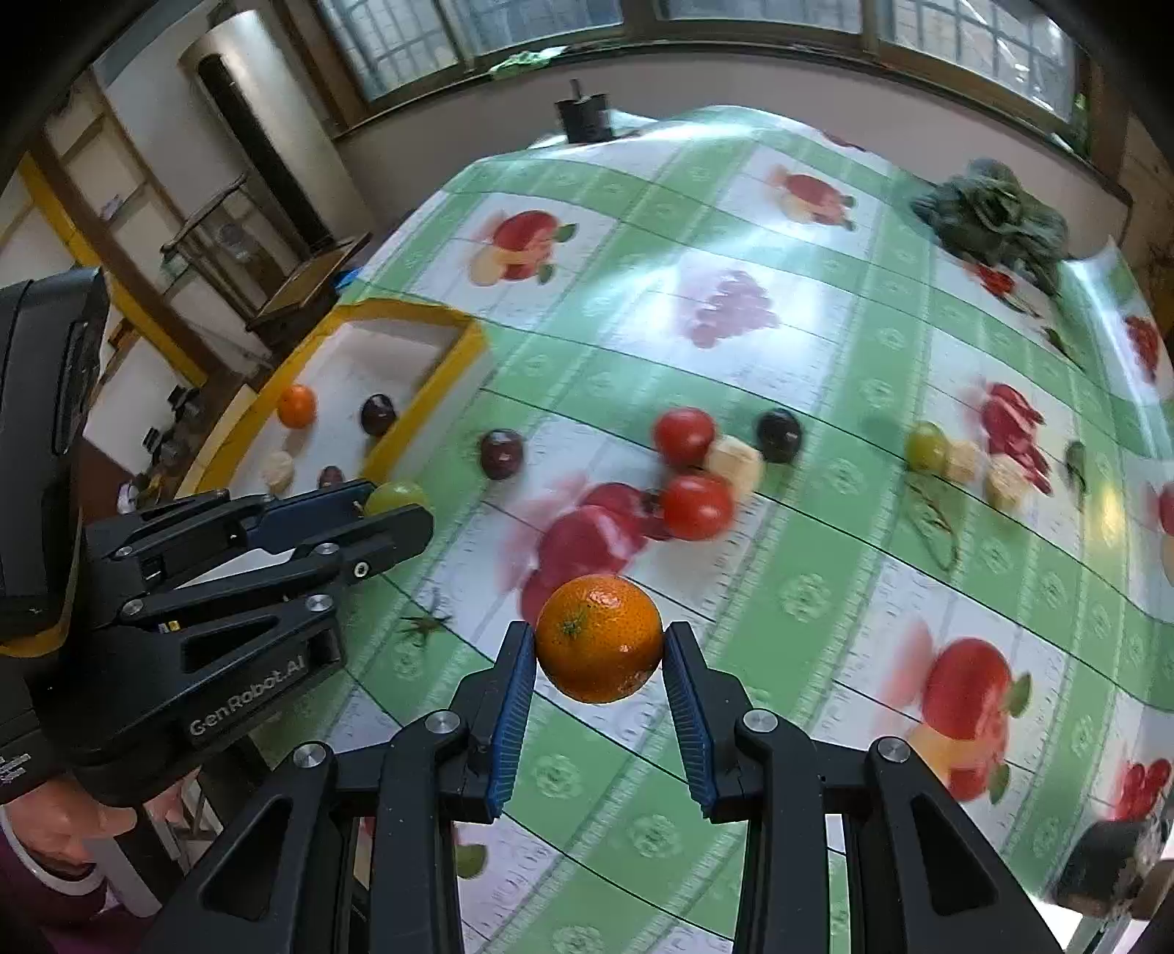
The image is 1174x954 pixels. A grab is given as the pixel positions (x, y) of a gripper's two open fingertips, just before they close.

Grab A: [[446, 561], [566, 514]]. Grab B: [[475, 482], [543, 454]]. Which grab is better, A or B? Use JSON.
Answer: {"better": "B", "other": "misses"}

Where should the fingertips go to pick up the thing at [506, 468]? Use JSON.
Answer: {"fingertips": [[470, 487], [543, 437]]}

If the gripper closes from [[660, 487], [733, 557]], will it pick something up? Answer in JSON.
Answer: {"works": true}

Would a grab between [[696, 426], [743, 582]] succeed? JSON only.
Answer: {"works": false, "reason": "blocked"}

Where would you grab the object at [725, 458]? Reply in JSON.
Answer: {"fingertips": [[632, 515], [786, 480]]}

